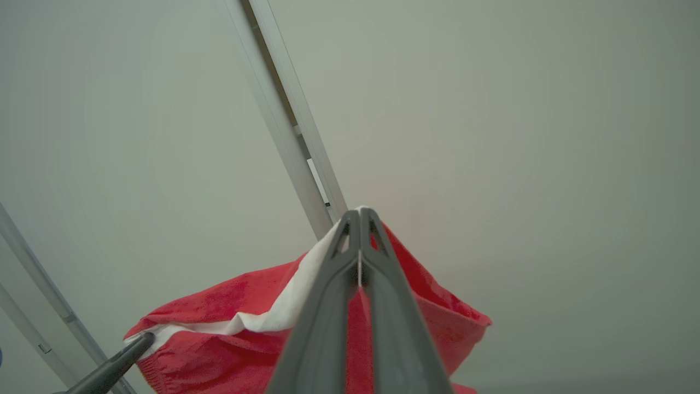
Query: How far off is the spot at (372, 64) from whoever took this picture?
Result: about 40.3 cm
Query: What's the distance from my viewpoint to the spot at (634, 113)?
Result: about 34.4 cm
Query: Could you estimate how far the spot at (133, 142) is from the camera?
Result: about 55.2 cm
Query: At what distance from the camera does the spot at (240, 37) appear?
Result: about 43.3 cm
